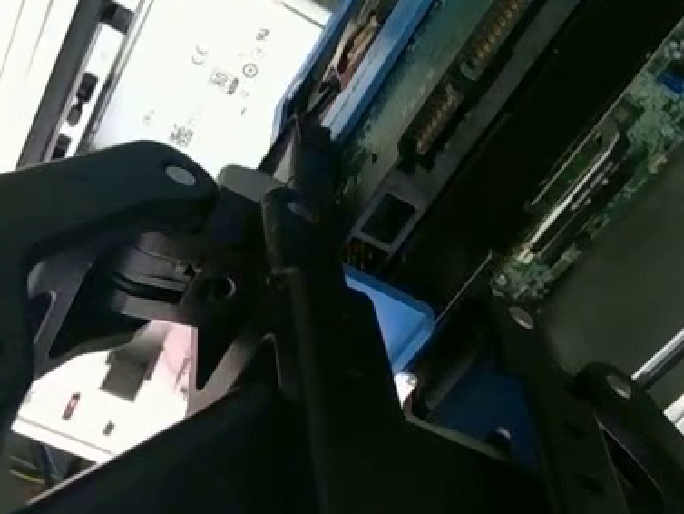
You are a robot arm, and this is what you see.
The surface at (472, 258) is how far from the camera? Tell me briefly.
Answer:
Somewhere near 12.7 cm.
How far away from the viewer does the surface at (136, 511) sit? Tell me briefly.
Answer:
I'd say 6.5 cm.
Along the viewing direction, how far away is the surface at (345, 478)? Tell me briefly.
Answer:
I'd say 6.9 cm.
Is the surface at (565, 264) more in the foreground than the surface at (360, 220)? Yes or no?
Answer:
no
Could you check which is nearer to the camera, the surface at (545, 376) or the surface at (605, 511)? Tell me briefly.
Answer:
I'd say the surface at (605, 511).
